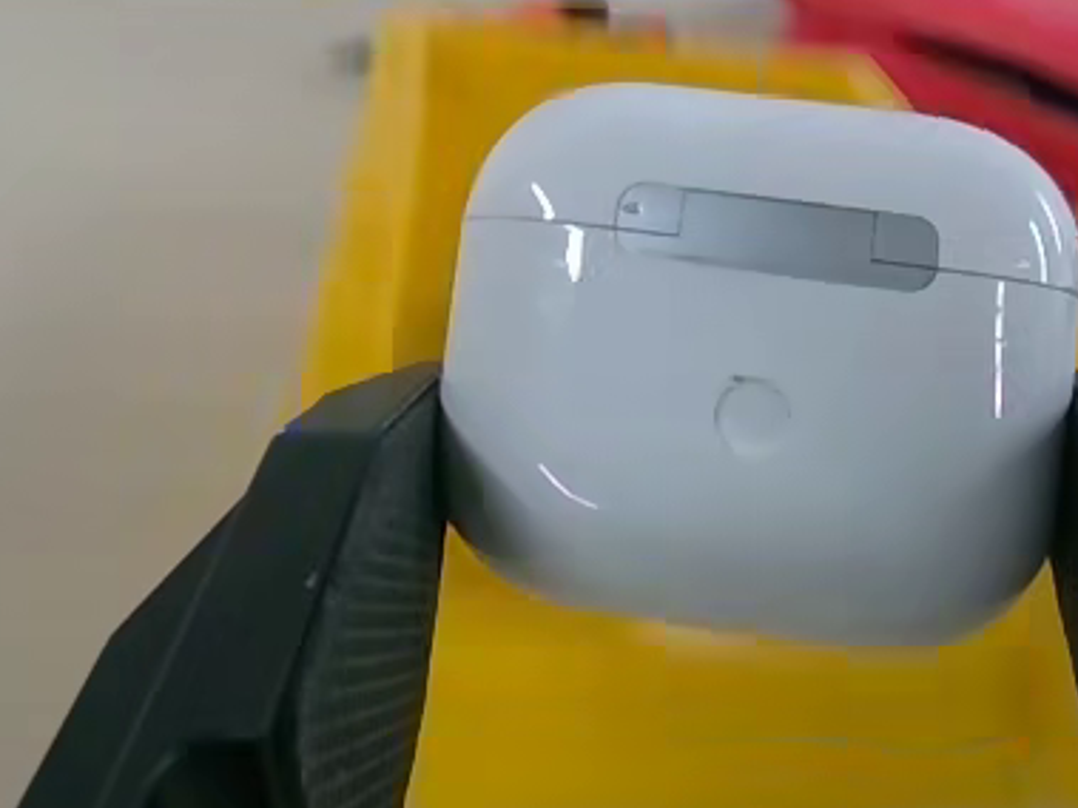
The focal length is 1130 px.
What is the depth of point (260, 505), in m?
0.071
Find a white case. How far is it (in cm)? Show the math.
Pixel: (763, 348)
Edge pixels: (451, 327), (1067, 402)
Span in pixels = sqrt((1067 - 451)^2 + (402 - 327)^2) = 621 px
Physical span ≈ 5.0 cm
Depth = focal length * physical span / span in pixels = 1130 * 5.0 / 621 = 9.1 cm
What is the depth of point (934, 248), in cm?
8.7
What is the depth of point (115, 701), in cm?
6.0
